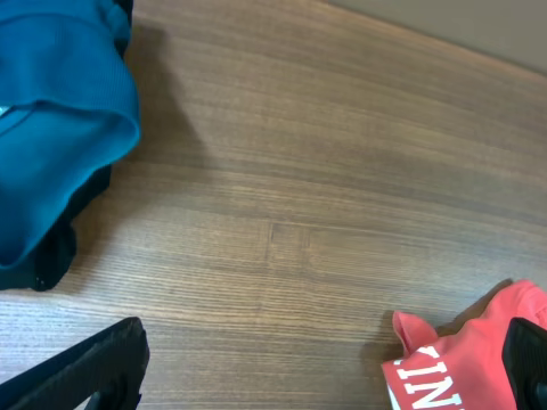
From where the fingers are now, what move reaches the red cloth @ (448, 375)? Give all three directions. In inches, please.

4.1 inches to the right, 7.9 inches down, 6.0 inches forward

How far should you strafe to line up with the blue garment @ (46, 68) in inches?

6.9 inches to the left

Am I supposed to move up or down in my camera frame to point at the blue garment @ (46, 68)?

Up

Quick one: depth of the blue garment @ (46, 68) in inches?

8.9 inches

